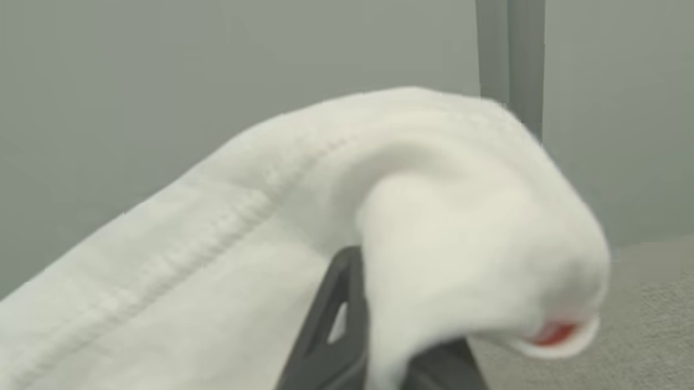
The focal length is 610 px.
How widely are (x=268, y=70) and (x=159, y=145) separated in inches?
5.07

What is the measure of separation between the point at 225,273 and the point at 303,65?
48.6 cm

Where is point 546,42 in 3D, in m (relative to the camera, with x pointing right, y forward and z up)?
(0.200, 0.605, 0.152)

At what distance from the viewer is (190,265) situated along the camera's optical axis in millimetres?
111

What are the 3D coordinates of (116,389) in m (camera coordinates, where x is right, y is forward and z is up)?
(-0.043, 0.111, -0.036)

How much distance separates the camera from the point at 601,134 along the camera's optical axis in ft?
2.137

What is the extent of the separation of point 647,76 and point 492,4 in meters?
0.193

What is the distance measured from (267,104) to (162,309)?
485mm

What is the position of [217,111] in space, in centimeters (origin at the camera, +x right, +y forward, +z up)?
(-12.1, 58.2, 8.0)

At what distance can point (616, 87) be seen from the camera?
63.0 centimetres

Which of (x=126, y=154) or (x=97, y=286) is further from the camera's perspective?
(x=126, y=154)

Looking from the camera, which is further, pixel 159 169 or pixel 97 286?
pixel 159 169

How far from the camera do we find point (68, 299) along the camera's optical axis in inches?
4.55

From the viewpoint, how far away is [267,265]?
0.352ft

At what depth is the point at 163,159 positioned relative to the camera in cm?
59.4

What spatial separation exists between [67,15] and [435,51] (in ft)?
1.083

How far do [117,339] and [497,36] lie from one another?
0.541 m

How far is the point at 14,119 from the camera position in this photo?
1.851ft

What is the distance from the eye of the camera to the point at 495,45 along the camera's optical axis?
590 mm

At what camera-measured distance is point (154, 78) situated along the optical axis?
56.4 cm
